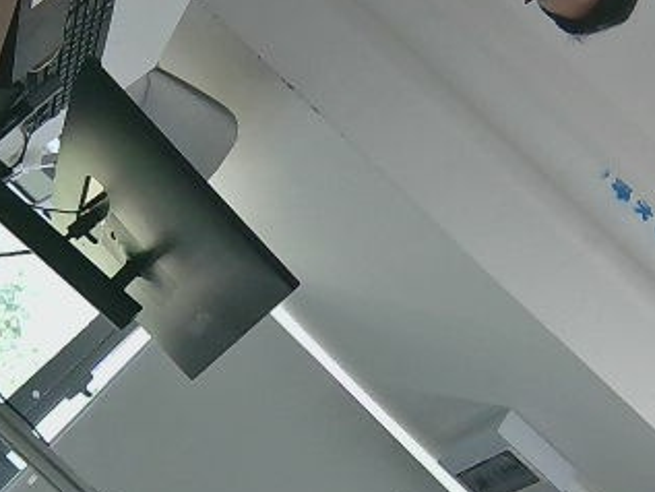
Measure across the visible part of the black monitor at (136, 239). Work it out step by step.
Real size ≈ 31.4 cm
Opposite edges: (58, 153), (232, 345)
Size in pixels = √((232 − 58)² + (345 − 153)²) = 259 px
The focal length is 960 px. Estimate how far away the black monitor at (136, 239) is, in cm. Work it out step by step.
Distance from the camera = focal length × real size ÷ size in pixels = 960 × 31.4 ÷ 259 = 116.4 cm
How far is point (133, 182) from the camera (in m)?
1.07
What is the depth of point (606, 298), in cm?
244.4
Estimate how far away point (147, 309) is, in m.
1.31
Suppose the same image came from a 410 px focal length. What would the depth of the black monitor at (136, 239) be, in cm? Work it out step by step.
Distance from the camera = focal length × real size ÷ size in pixels = 410 × 31.4 ÷ 259 = 49.7 cm
